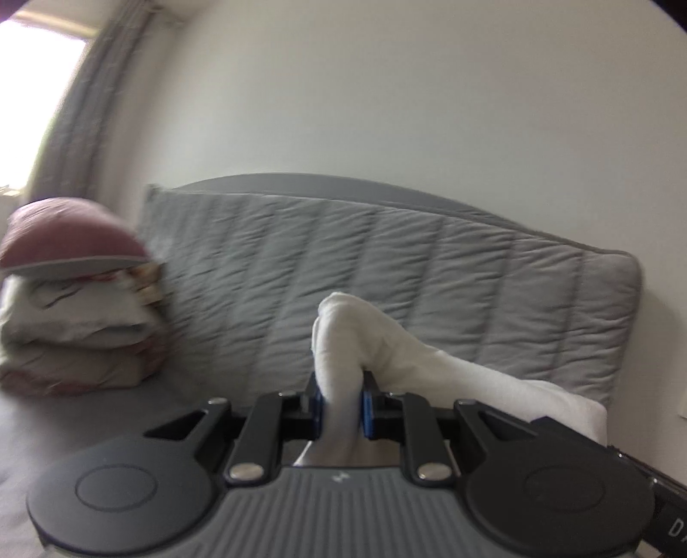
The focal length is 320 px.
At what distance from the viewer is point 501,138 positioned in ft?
1.901

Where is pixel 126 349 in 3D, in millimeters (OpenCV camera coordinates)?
(-601, 132, 748)

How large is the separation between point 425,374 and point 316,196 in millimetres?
673

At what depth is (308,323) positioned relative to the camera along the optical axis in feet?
2.152

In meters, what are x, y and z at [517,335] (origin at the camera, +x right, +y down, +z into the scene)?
(0.286, 0.054, 0.465)

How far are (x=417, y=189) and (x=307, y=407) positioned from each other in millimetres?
670

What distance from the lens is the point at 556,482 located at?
0.163ft

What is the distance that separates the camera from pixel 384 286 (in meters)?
0.603

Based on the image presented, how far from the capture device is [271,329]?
69.6cm

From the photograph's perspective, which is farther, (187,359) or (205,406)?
(187,359)

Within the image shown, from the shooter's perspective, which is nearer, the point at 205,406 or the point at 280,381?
the point at 205,406

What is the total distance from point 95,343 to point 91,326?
0.062 metres

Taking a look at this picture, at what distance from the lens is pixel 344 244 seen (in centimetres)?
67.1

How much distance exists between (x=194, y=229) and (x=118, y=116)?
1724mm

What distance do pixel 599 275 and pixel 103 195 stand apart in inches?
103.40

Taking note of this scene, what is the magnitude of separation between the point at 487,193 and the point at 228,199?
28.71 inches

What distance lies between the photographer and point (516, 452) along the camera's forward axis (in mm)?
63

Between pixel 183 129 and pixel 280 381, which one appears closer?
pixel 280 381

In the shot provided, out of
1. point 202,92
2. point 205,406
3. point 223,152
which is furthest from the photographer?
point 202,92

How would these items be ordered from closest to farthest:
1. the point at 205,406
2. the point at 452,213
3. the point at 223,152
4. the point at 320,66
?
1. the point at 205,406
2. the point at 452,213
3. the point at 320,66
4. the point at 223,152

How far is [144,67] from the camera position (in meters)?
1.576

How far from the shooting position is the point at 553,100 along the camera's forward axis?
19.93 inches

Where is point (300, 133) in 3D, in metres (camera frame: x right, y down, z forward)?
(-0.122, -0.509, 0.871)
